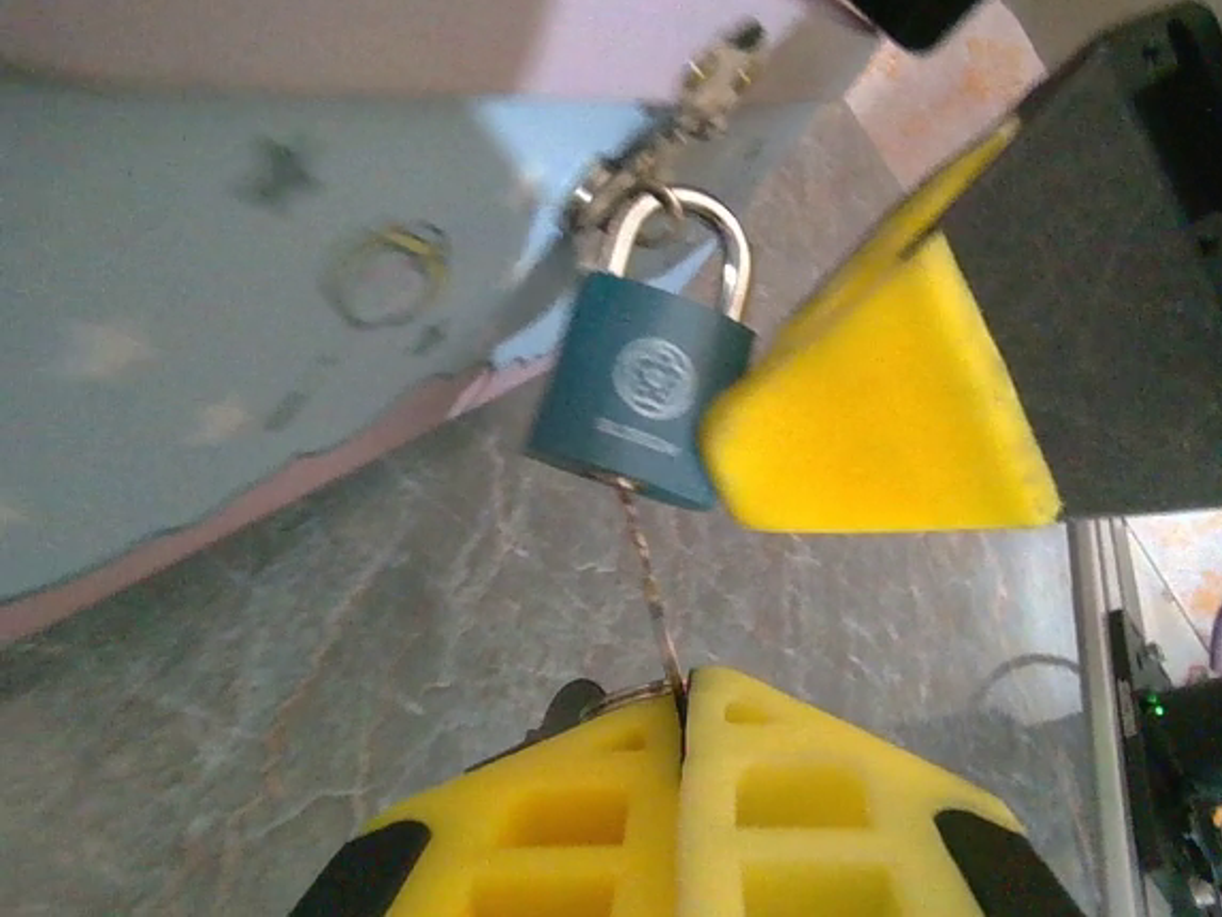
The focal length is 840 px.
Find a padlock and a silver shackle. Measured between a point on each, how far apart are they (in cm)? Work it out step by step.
Padlock: at (647, 357), depth ≈ 9.7 cm
Silver shackle: at (619, 244), depth ≈ 10.5 cm
Difference in the image plane ≈ 1.5 cm
Depth difference = 10.5 - 9.7 = 0.8 cm
Total distance = √(difference in the image plane² + depth difference²) = √(1.5² + 0.8²) = 1.7 cm
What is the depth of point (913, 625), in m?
0.311
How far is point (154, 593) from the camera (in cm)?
12.0
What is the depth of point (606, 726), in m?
0.082
